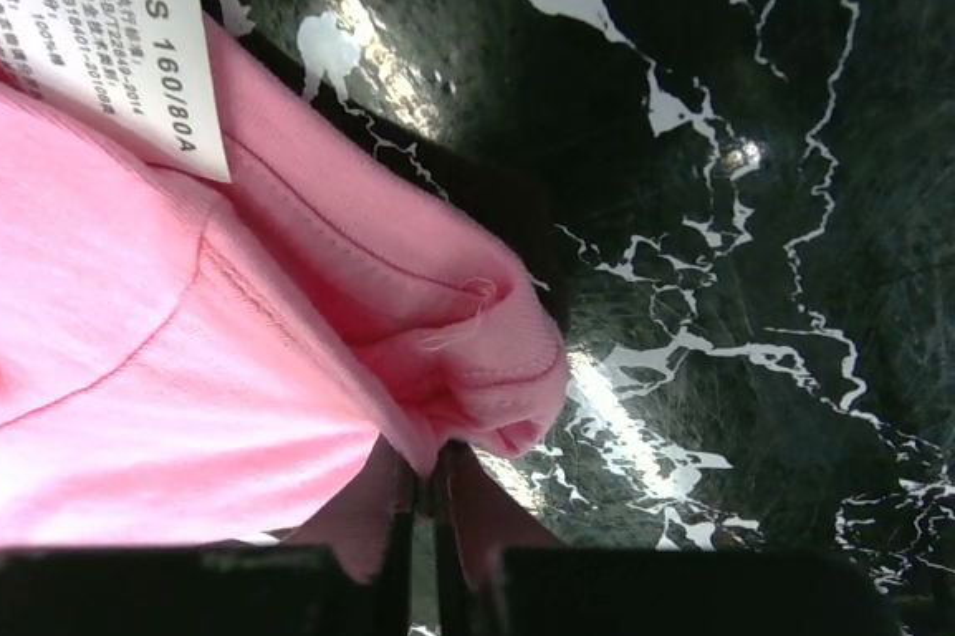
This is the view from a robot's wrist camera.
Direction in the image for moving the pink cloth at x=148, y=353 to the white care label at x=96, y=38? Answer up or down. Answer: Up
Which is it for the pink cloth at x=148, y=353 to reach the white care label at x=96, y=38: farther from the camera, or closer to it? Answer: Closer
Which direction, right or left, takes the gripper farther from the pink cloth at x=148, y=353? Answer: Right
